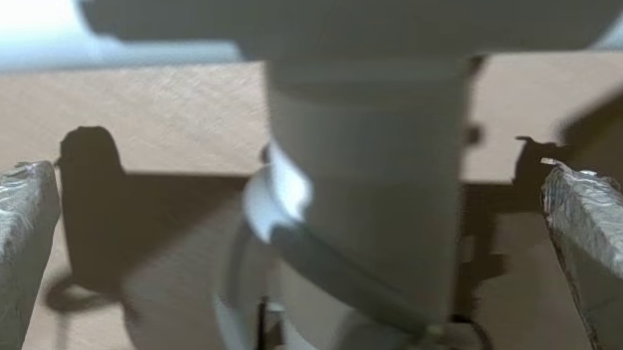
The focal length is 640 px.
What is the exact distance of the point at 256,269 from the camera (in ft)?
0.373

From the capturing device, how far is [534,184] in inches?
5.89

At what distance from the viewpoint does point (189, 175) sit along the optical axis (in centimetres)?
14.2

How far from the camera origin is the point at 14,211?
0.102m

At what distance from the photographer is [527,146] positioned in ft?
0.483

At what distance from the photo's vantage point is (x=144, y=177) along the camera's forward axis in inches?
5.56
